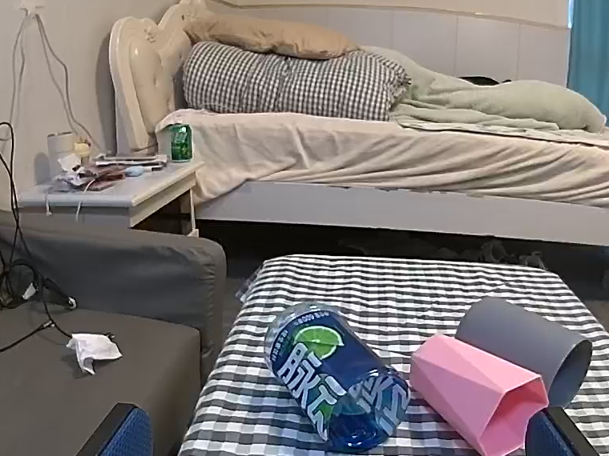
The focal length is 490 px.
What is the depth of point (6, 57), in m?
0.97
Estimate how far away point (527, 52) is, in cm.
270.2
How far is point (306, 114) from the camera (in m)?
1.67
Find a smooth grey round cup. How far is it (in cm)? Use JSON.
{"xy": [500, 327], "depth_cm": 37.6}
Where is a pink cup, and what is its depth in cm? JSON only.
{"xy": [482, 396], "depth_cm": 30.5}
